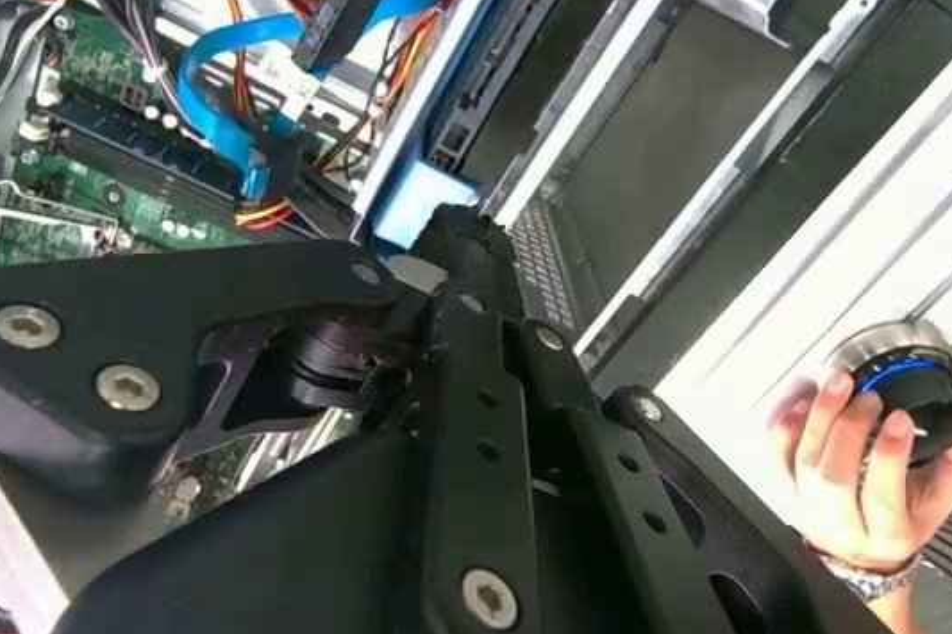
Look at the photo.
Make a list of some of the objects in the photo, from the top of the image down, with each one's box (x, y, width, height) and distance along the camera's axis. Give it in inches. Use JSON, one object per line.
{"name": "green circuit board", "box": [54, 4, 103, 107], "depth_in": 12.7}
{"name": "green circuit board", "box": [180, 438, 79, 80], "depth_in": 17.3}
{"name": "metal wristwatch", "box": [818, 554, 102, 48], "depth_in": 16.7}

